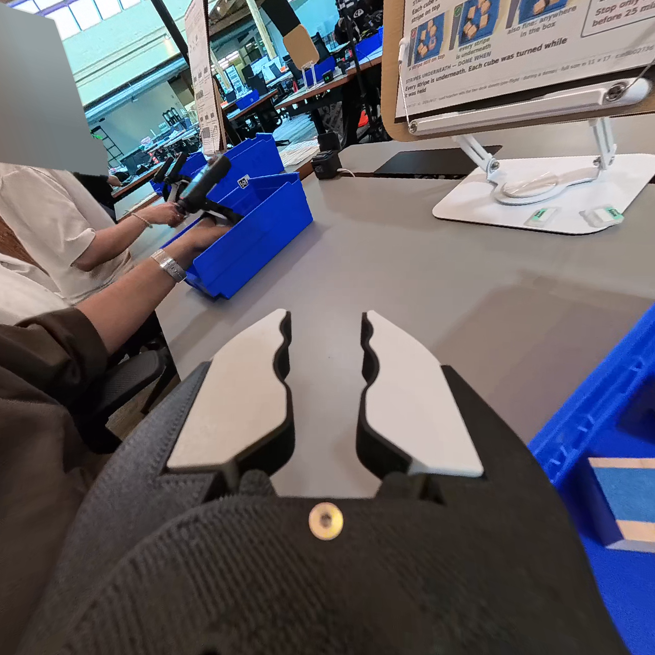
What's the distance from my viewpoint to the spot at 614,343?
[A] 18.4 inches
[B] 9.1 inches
B
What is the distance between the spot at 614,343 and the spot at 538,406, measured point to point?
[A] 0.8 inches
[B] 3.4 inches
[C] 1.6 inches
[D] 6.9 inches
B
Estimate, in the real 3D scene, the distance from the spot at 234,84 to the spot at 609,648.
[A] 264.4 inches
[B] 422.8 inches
A
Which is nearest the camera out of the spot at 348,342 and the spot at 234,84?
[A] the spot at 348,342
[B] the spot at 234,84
A
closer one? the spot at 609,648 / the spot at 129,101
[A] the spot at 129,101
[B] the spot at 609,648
B
